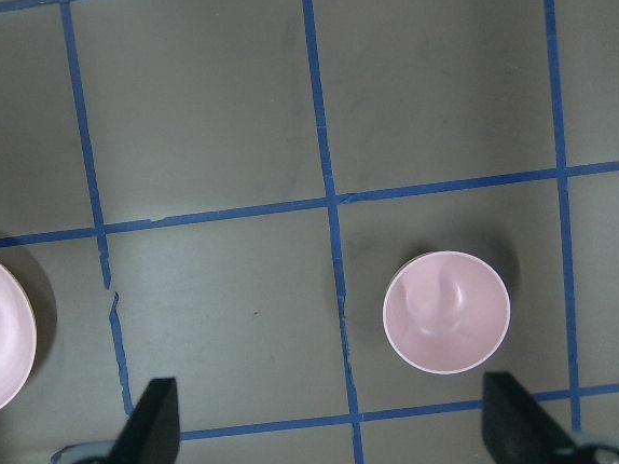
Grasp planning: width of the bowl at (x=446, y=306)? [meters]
Best guess: 0.119 m.

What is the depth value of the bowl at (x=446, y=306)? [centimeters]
It's roughly 52.6 cm from the lens.

